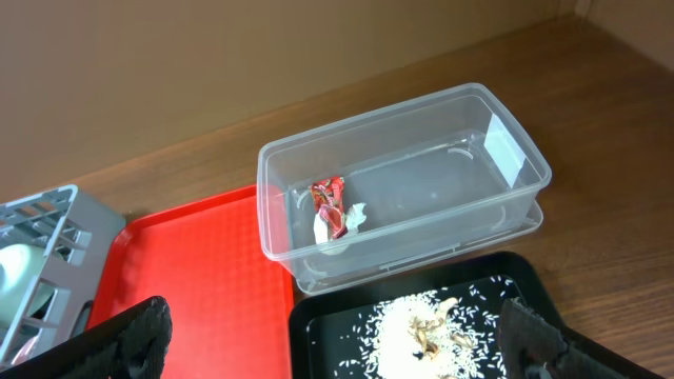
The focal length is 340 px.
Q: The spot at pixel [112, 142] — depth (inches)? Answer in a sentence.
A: The z-distance from the camera to the spot at pixel [112, 142] is 26.3 inches.
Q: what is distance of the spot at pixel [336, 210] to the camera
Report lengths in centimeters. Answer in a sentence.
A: The range from the camera to the spot at pixel [336, 210] is 45.9 centimeters.
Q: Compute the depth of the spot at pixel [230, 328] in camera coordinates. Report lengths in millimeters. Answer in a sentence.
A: The spot at pixel [230, 328] sits 429 millimeters from the camera.
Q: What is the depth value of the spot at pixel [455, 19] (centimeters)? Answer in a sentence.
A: The range from the camera to the spot at pixel [455, 19] is 63.0 centimeters.
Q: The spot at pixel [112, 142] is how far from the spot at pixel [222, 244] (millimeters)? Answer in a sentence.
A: A straight line from the spot at pixel [222, 244] to the spot at pixel [112, 142] would be 359 millimeters long.
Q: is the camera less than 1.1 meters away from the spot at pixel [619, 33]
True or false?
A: True.
